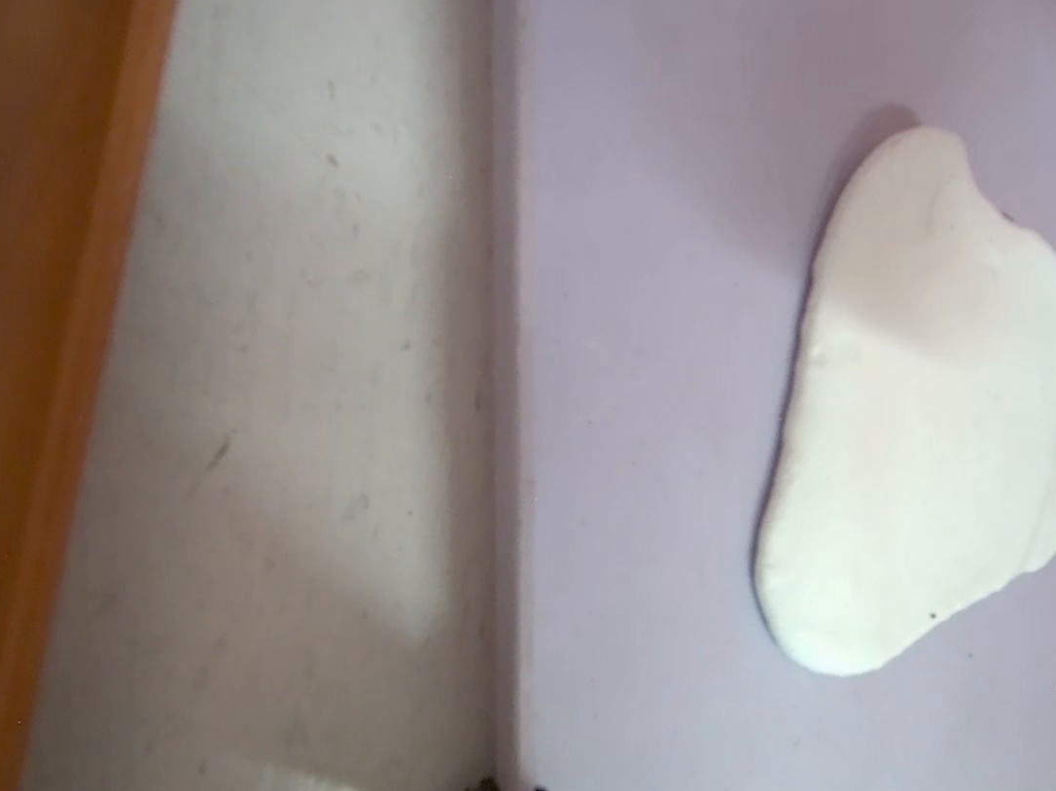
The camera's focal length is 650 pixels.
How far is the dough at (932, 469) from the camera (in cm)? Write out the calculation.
True size: about 8.9 cm
Opposite edges: (894, 658), (988, 200)
Apparent size = sqrt((988 - 894)^2 + (658 - 200)^2) = 468 px
Distance from the camera = focal length * true size / apparent size = 650 * 8.9 / 468 = 12.4 cm
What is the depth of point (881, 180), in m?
0.12
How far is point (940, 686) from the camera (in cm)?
14.8
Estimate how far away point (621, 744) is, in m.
0.11
